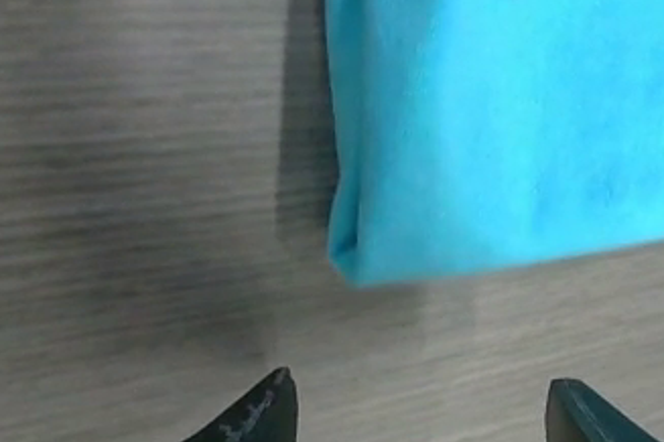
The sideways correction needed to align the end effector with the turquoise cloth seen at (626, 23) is 4 cm right.
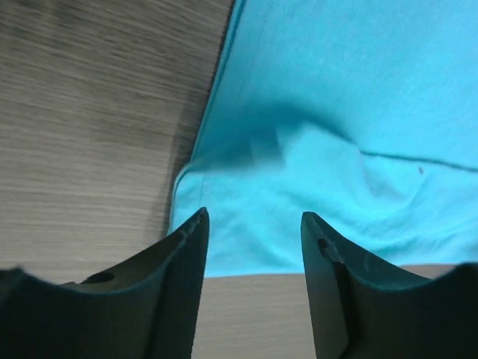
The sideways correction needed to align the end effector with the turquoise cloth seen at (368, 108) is 7 cm right.
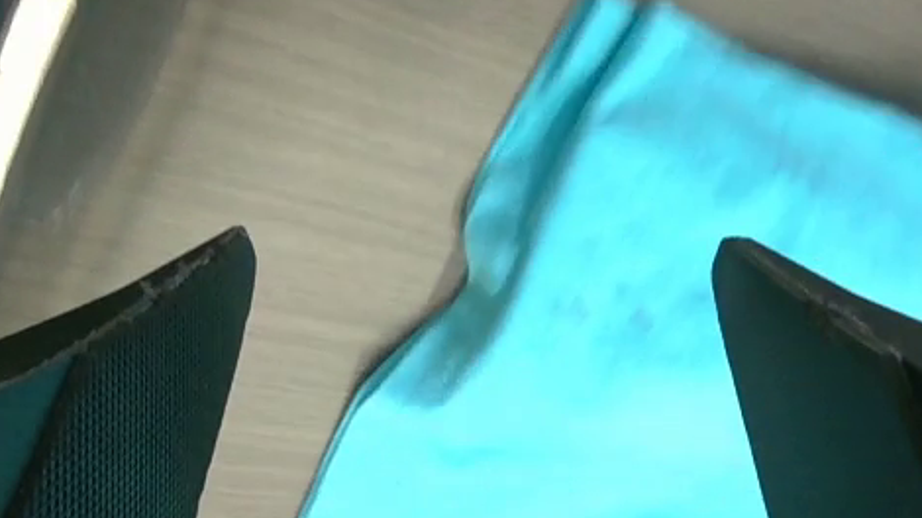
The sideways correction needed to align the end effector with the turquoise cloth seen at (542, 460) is 2 cm right.
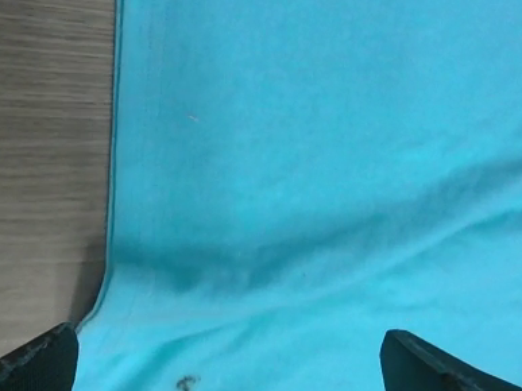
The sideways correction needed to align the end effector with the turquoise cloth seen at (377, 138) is 7 cm right.
